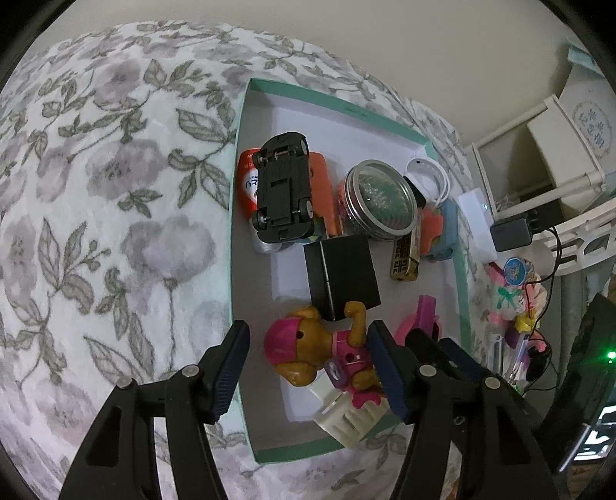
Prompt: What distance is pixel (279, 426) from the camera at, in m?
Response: ~0.140 metres.

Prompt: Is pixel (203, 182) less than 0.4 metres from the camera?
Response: Yes.

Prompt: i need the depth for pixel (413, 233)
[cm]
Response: ~19.7 centimetres.

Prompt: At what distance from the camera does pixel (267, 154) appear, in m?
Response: ~0.140 metres.

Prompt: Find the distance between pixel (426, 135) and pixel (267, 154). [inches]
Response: ~11.7 inches.

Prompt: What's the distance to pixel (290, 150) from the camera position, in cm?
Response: ~13.4 centimetres.

